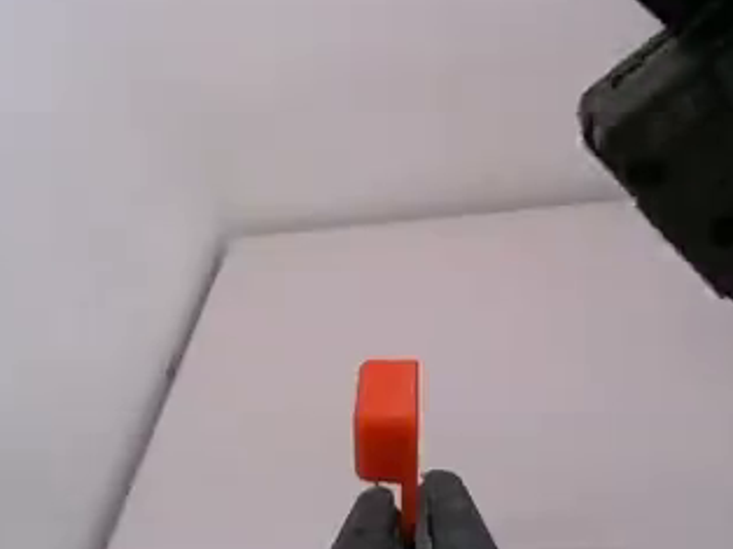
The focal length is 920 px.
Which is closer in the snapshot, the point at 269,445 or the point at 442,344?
the point at 269,445

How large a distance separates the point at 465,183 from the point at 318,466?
425 millimetres

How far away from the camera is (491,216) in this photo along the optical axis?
103.5 centimetres

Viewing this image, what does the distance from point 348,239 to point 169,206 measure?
0.704 feet

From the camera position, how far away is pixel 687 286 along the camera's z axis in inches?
33.79

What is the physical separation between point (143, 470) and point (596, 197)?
57.4 centimetres

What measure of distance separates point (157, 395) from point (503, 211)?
1.432 feet

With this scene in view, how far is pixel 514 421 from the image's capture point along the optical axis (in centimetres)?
73.9

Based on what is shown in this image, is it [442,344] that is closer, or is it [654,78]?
[654,78]

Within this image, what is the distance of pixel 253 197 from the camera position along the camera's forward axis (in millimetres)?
1068

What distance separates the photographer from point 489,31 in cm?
93.9

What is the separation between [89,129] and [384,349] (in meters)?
0.324

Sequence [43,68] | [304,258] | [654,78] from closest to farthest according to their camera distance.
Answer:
[654,78]
[43,68]
[304,258]

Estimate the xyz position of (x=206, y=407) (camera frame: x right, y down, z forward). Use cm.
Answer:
(-14.0, 11.6, 82.2)

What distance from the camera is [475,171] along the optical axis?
1.031 metres

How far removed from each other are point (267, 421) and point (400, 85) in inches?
15.70

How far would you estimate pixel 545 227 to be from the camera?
995 mm

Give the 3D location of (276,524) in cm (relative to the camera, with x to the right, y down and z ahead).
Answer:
(-6.5, 18.2, 68.9)

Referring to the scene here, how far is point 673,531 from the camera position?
622 millimetres

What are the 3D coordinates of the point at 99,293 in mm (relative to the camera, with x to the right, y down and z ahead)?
(-220, 14, 766)

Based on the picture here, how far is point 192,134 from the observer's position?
102.0 centimetres

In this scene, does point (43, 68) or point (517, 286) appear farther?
point (517, 286)

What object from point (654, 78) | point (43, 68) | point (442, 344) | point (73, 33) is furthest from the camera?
point (442, 344)
